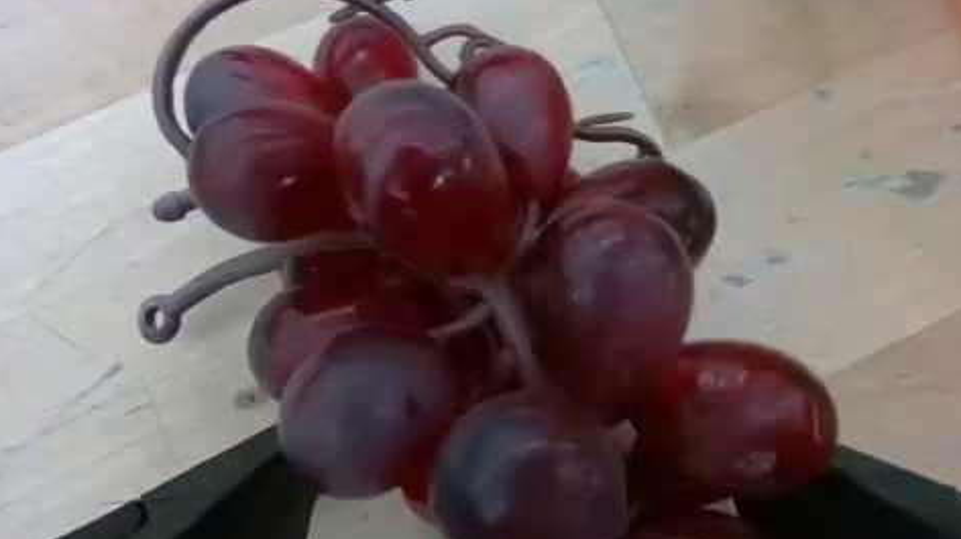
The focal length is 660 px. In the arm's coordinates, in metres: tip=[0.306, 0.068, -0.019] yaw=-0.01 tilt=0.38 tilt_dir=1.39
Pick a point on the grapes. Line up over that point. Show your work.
Grapes: at (501, 383)
Going straight down, the gripper lands at: (516, 435)
Offset right in the image ≈ -0.007 m
Offset up in the image ≈ 0.011 m
Image right, in the arm's axes = (cos(yaw), sin(yaw)) = (cos(-0.01), sin(-0.01)) = (1.000, -0.010)
Image up, in the arm's axes = (-sin(yaw), cos(yaw)) = (0.010, 1.000)
Move = offset right × image right + offset up × image up = -0.007 × (1.000, -0.010) + 0.011 × (0.010, 1.000) = (-0.007, 0.011) m
New position = tip + move = (0.306, 0.068) + (-0.007, 0.011) = (0.299, 0.079) m
Distance to move = √((-0.007)² + 0.011²) = 0.013 m
Lined up already (within 0.02 m)? 0.013 < 0.02, so yes
